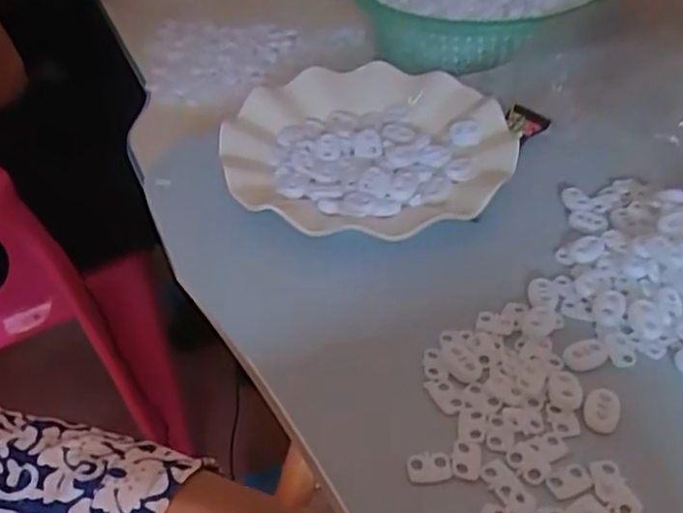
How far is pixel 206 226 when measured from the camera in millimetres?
434

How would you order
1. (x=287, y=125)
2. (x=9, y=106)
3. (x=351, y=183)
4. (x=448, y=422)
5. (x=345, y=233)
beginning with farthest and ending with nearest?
1. (x=9, y=106)
2. (x=287, y=125)
3. (x=351, y=183)
4. (x=345, y=233)
5. (x=448, y=422)

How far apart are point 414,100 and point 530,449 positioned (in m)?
0.269

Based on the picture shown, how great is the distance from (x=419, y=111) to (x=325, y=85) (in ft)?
0.239

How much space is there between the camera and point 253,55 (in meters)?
0.771

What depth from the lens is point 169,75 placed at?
0.751 metres

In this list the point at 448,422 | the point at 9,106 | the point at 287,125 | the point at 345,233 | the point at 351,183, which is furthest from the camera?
the point at 9,106

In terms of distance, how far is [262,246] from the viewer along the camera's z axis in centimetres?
41.8

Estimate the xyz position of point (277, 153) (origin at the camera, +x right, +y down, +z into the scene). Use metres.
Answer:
(-0.041, -0.066, 0.459)

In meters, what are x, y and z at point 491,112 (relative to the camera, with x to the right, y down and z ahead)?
(0.099, -0.095, 0.472)

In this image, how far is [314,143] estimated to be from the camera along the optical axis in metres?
0.454

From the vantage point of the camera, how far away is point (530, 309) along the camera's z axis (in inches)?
14.24

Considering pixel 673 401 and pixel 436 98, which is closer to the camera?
pixel 673 401

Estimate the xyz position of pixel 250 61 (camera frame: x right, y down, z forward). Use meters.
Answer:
(-0.094, -0.201, 0.740)

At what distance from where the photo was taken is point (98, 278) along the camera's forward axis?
87.9 centimetres

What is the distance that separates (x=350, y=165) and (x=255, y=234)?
0.077m

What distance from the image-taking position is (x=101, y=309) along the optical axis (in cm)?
87.9

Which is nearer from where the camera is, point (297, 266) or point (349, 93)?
point (297, 266)

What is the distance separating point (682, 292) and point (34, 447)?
0.310m

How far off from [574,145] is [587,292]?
15.1 cm

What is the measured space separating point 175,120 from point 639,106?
423mm

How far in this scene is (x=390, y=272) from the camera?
16.48 inches

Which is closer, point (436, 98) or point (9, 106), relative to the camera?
point (436, 98)
